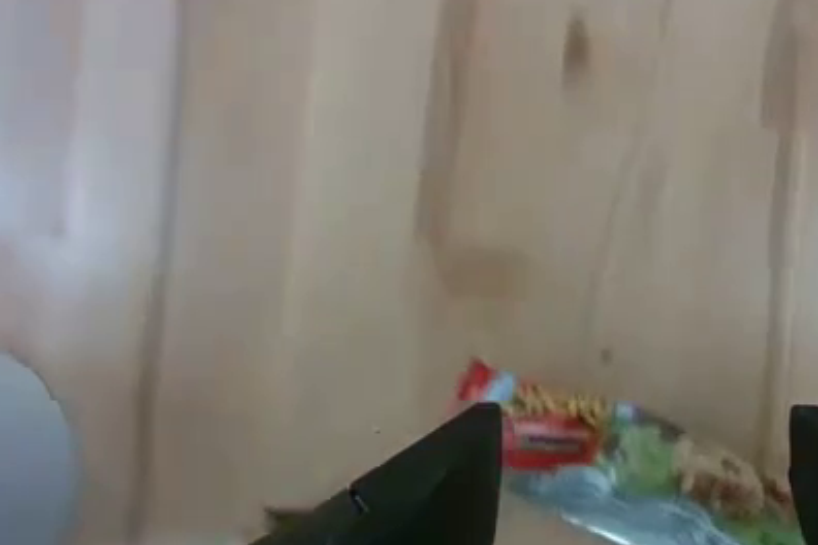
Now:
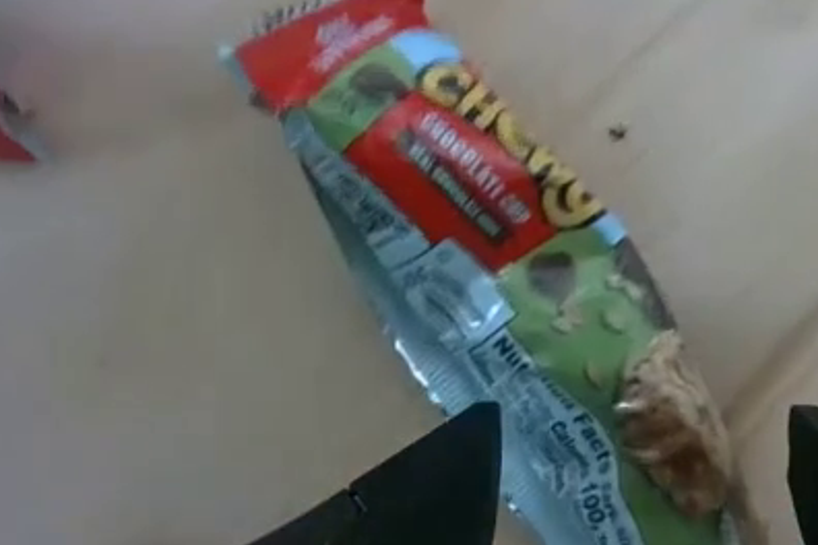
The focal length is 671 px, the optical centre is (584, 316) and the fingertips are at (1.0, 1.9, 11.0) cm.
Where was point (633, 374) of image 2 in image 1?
[678, 470]
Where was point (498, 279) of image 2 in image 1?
[594, 466]
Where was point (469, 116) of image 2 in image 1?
[533, 411]
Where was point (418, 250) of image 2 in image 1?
[551, 479]
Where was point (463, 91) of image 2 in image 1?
[523, 401]
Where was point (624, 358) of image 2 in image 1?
[670, 464]
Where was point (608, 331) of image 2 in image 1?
[655, 456]
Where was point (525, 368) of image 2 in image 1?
[634, 498]
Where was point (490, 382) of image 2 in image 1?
[629, 513]
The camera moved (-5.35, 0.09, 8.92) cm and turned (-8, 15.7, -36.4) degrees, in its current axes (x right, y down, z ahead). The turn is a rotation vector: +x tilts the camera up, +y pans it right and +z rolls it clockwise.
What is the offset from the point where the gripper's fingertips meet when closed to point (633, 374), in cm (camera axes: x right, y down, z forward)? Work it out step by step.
Same point in image 1: (678, 470)
Lens distortion: small
With the camera's turn undone = (678, 470) rotated by (8, -15.7, 36.4) degrees = (424, 350)
Parallax in x = 424 - 633 = -209 px
Pixels from centre = 424 - 584 = -160 px
Depth = (focal length * move right - pixels from centre * move ahead) / parallax = (671 * (-5.35) - (-160) * 8.92) / (-209) = (-3589.85 - (-1427.2)) / (-209) = -2162.65 / (-209) = 10.3 cm
Right of the camera = (x - centre x) * depth / focal length = (633 - 584) * 10.3 / 671 = 0.8 cm
Down from the camera = (y - centre y) * depth / focal length = (374 - 316) * 10.3 / 671 = 0.9 cm
Offset = (right, down, depth) - fingertips = (0.8, 0.9, 10.3) - (1.0, 1.9, 11.0) = (-0.2, -1.0, -0.7) cm
Between the fingers? maybe
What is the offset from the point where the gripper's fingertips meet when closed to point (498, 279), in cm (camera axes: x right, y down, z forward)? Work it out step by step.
Same point in image 1: (594, 466)
Lens distortion: small
With the camera's turn undone = (594, 466) rotated by (8, -15.7, 36.4) degrees = (354, 299)
Parallax in x = 354 - 498 = -144 px
Pixels from centre = 354 - 584 = -230 px
Depth = (focal length * move right - pixels from centre * move ahead) / parallax = (671 * (-5.35) - (-230) * 8.92) / (-144) = (-3589.85 - (-2051.6)) / (-144) = -1538.25 / (-144) = 10.7 cm
Right of the camera = (x - centre x) * depth / focal length = (498 - 584) * 10.7 / 671 = -1.4 cm
Down from the camera = (y - centre y) * depth / focal length = (279 - 316) * 10.7 / 671 = -0.6 cm
Offset = (right, down, depth) - fingertips = (-1.4, -0.6, 10.7) - (1.0, 1.9, 11.0) = (-2.4, -2.5, -0.3) cm
Between the fingers? no
